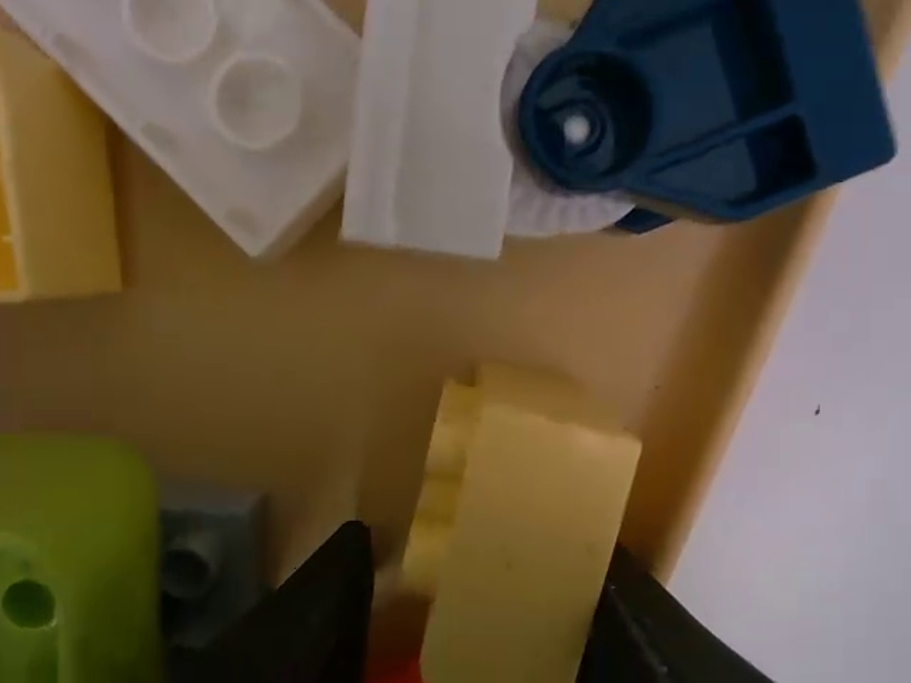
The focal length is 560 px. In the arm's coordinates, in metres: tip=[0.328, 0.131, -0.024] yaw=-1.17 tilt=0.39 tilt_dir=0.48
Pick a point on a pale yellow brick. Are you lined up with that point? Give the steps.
Pale yellow brick: pixel (527, 541)
Where the gripper would land: (470, 548)
Error right in the image ≈ 0.007 m
Error up in the image ≈ 0.014 m
Image right, in the arm's axes = (cos(yaw), sin(yaw)) = (cos(-1.17), sin(-1.17)) = (0.390, -0.921)
Image up, in the arm's axes = (-sin(yaw), cos(yaw)) = (0.921, 0.390)
Move = error right * image right + error up * image up = 0.007 * (0.390, -0.921) + 0.014 * (0.921, 0.390) = (0.016, -0.001) m
New position = tip + move = (0.328, 0.131) + (0.016, -0.001) = (0.344, 0.130) m
Distance to move = sqrt(0.016^2 + (-0.001)^2) = 0.016 m
Lined up (within 0.02 m)? 0.016 < 0.02, so yes
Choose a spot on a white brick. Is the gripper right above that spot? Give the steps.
White brick: pixel (258, 100)
Where the gripper would land: (470, 548)
Error right in the image ≈ -0.029 m
Error up in the image ≈ 0.070 m
Image right, in the arm's axes = (cos(yaw), sin(yaw)) = (cos(-1.17), sin(-1.17)) = (0.390, -0.921)
Image up, in the arm's axes = (-sin(yaw), cos(yaw)) = (0.921, 0.390)
Move = error right * image right + error up * image up = -0.029 * (0.390, -0.921) + 0.070 * (0.921, 0.390) = (0.053, 0.054) m
New position = tip + move = (0.328, 0.131) + (0.053, 0.054) = (0.381, 0.185) m
Distance to move = sqrt(0.053^2 + 0.054^2) = 0.076 m
Lined up (within 0.02 m)? 0.076 >= 0.02, so no
